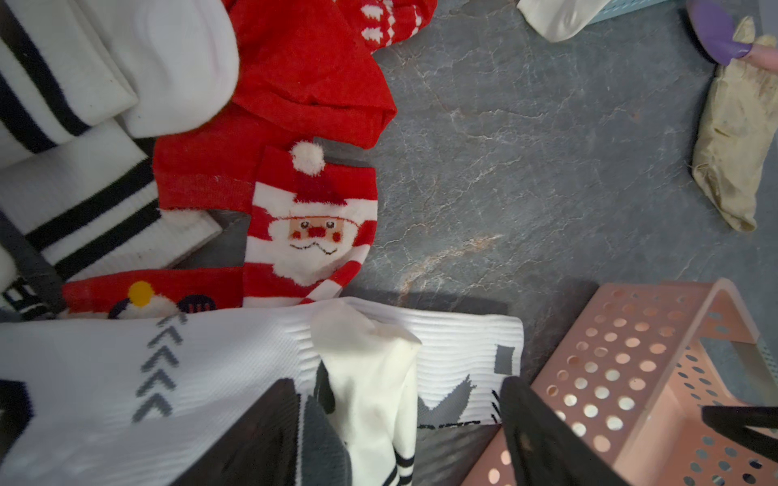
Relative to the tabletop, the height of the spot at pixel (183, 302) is 2.1 cm.
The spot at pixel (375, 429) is 4.9 cm above the tabletop.
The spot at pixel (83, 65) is 2.5 cm above the tabletop.
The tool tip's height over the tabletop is 10.0 cm.
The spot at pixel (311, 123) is 2.4 cm above the tabletop.
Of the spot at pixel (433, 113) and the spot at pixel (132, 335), the spot at pixel (132, 335) is higher.
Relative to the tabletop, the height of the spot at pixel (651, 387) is 7.8 cm.
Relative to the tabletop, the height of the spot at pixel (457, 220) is 0.0 cm.
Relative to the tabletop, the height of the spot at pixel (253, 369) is 4.5 cm.
